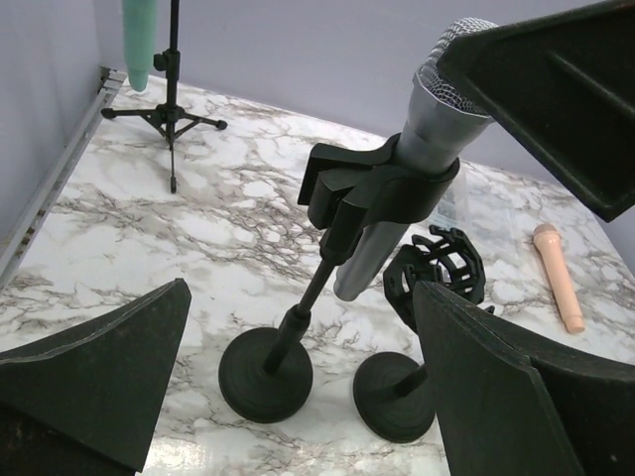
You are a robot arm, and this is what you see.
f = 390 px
- How far should the end effector advance along its axis to be level with the stand at 290,331? Roughly is fine.
- about 8 cm
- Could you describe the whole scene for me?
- A silver microphone sits in a black clip on a round-based stand, with dark gripper fingers close around it. Beside it is a second round-based stand with an empty black cage-like holder, and a peach-colored microphone-shaped object lies to the right. A small black tripod with something mint green near it stands toward the back of the white marbled surface.
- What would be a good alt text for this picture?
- A silver microphone on a black desktop stand, seen between dark gripper fingers above a marbled surface.
- Give me the side offset to the stand at 290,331, measured from the fingertips. Roughly is fine.
- left by 2 cm
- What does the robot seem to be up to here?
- Handling a microphone on a stand
- fingertips—the microphone at 437,130 distance? Roughly is fine.
- about 11 cm
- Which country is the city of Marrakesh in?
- Morocco
